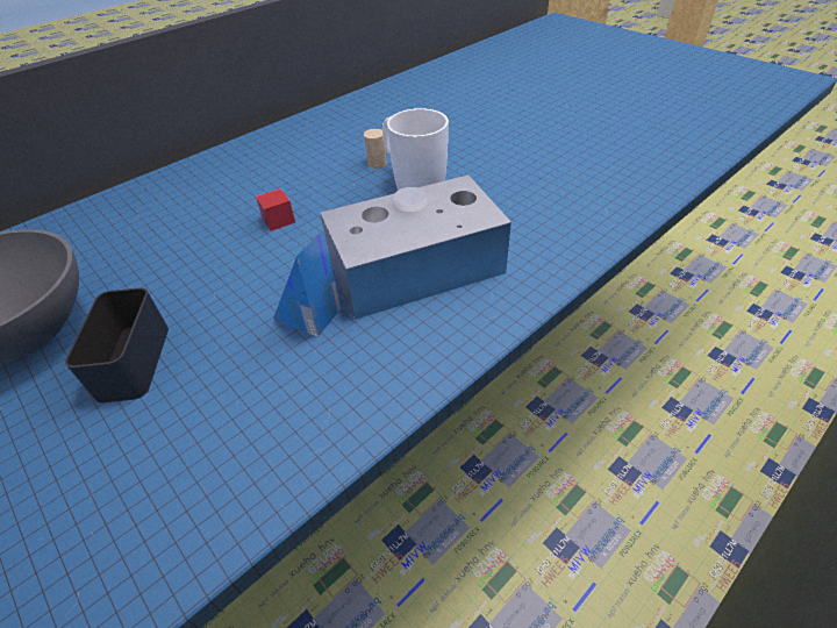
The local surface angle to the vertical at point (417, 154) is 1 degree.
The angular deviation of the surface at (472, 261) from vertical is 0 degrees.
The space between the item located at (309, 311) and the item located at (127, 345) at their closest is 11.7 cm.
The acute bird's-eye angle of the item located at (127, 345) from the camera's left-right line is 84 degrees.
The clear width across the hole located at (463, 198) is 3.2 cm.
